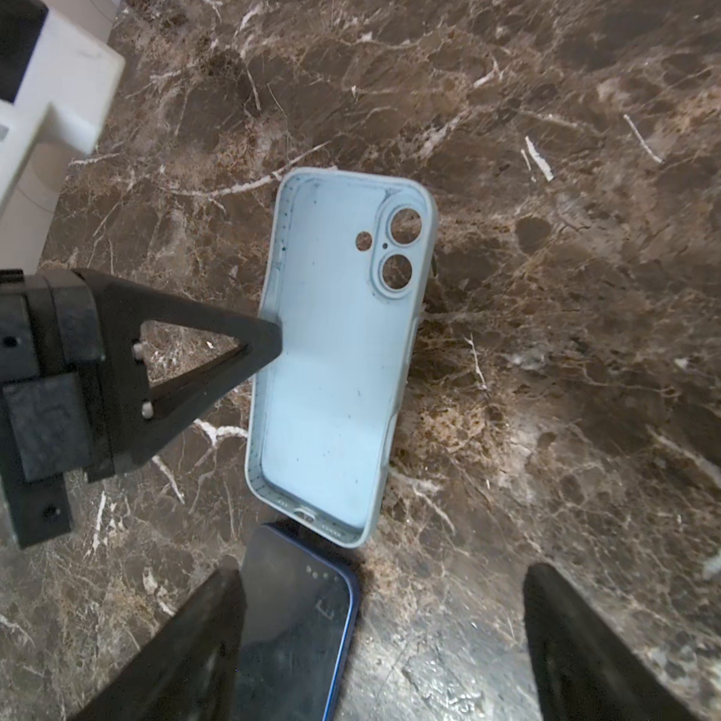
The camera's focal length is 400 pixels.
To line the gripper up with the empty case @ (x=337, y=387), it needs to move 0.02 m left.
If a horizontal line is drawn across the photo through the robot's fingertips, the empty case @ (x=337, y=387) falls above it.
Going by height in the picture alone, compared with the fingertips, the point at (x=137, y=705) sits lower.
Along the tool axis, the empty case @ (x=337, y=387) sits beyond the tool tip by 0.10 m.
